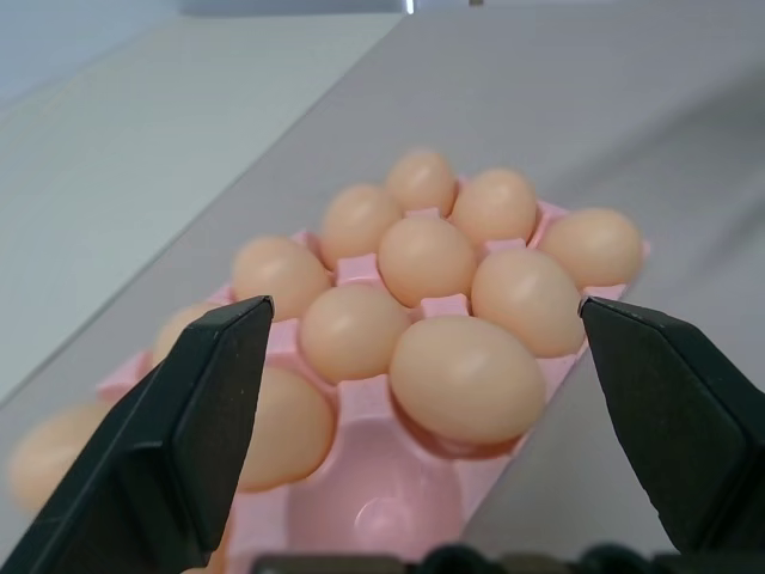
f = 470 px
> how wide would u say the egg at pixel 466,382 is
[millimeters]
48 mm
